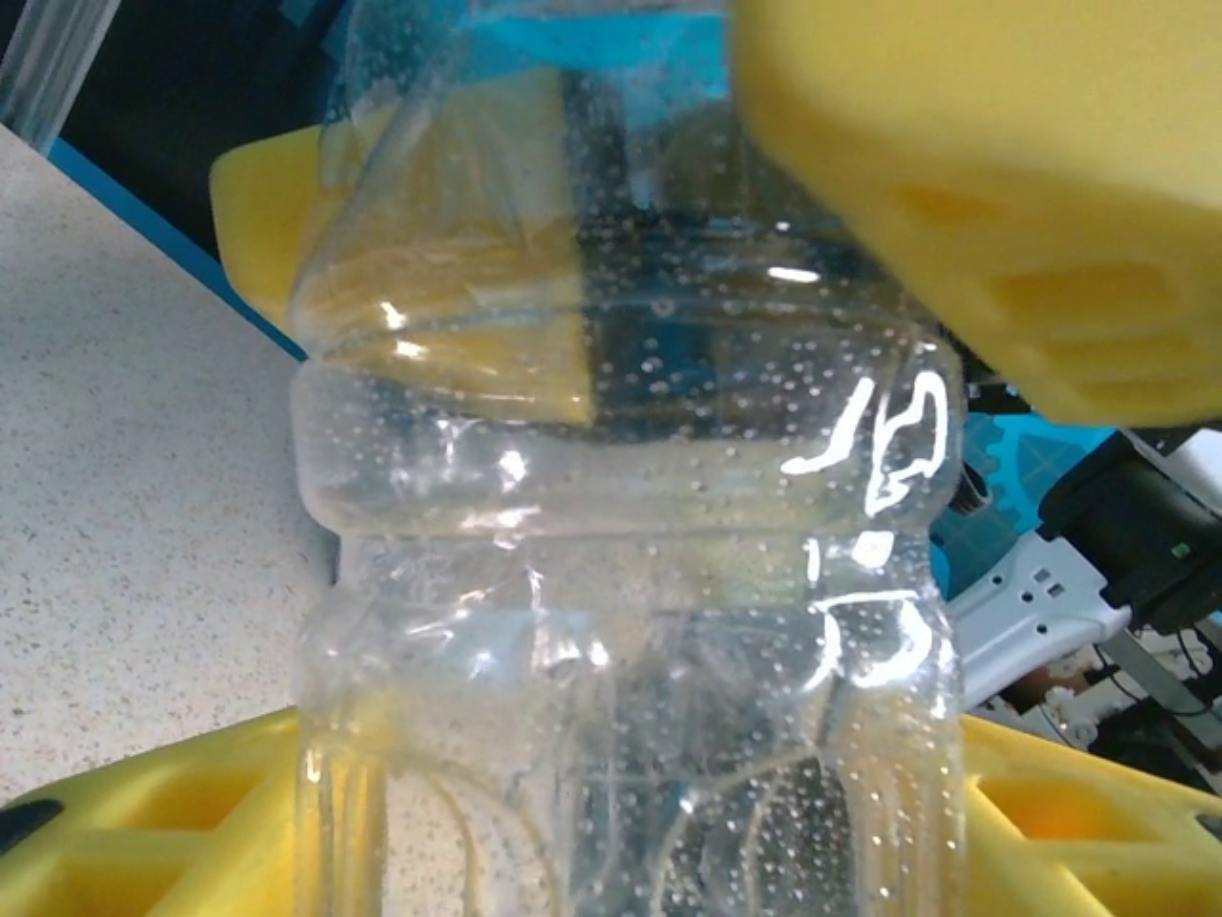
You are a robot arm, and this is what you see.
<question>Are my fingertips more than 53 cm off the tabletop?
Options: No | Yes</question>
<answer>No</answer>
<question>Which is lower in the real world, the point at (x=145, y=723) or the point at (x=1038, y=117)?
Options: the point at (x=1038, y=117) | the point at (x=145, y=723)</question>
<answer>the point at (x=145, y=723)</answer>
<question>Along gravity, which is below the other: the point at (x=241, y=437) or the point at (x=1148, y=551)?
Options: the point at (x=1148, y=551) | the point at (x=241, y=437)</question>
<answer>the point at (x=241, y=437)</answer>
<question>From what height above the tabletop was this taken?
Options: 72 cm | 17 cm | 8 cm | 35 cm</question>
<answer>35 cm</answer>
